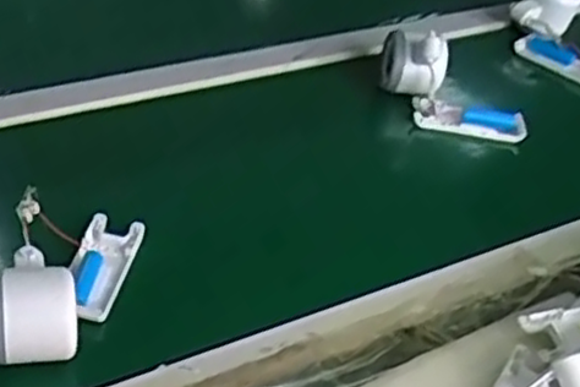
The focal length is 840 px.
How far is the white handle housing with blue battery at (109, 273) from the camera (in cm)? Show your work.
Endpoints: (136, 221), (90, 322)
Real span ≈ 7.9 cm
Apparent span = sqrt((136 - 90)^2 + (322 - 221)^2) = 111 px
Distance = focal length * real span / apparent span = 840 * 7.9 / 111 = 59.8 cm
